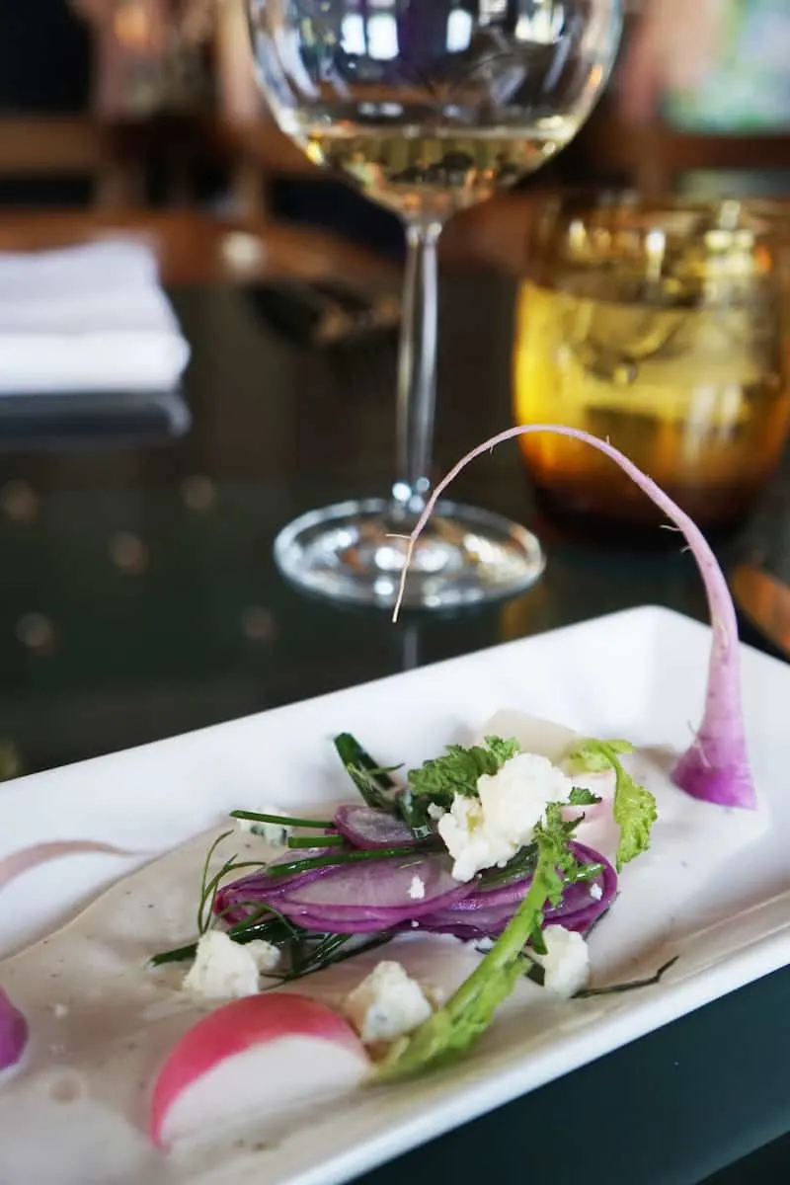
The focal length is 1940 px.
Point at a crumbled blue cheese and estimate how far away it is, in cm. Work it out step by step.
Pixel: (501, 813)
Opposite edges: (452, 867), (554, 765)
Size in pixels = √((554 − 452)² + (867 − 765)²) = 144 px
Real size ≈ 2.6 cm
Depth = focal length × real size ÷ size in pixels = 1940 × 2.6 ÷ 144 = 35.0 cm
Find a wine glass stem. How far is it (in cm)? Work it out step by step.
Pixel: (418, 369)
Opposite edges: (411, 514), (423, 223)
Size in pixels = √((423 − 411)² + (514 − 223)²) = 291 px
Real size ≈ 8.3 cm
Depth = focal length × real size ÷ size in pixels = 1940 × 8.3 ÷ 291 = 55.3 cm
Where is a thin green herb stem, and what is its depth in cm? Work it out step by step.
Pixel: (346, 858)
Opposite edges: (267, 870), (440, 845)
Size in pixels = √((440 − 267)² + (870 − 845)²) = 175 px
Real size ≈ 3.2 cm
Depth = focal length × real size ÷ size in pixels = 1940 × 3.2 ÷ 175 = 35.5 cm
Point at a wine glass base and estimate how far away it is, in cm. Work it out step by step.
Pixel: (435, 564)
Opposite edges: (275, 552), (545, 562)
Size in pixels = √((545 − 275)² + (562 − 552)²) = 270 px
Real size ≈ 7.5 cm
Depth = focal length × real size ÷ size in pixels = 1940 × 7.5 ÷ 270 = 53.9 cm
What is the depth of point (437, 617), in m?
0.502
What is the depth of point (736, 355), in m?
0.512
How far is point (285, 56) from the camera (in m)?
0.519
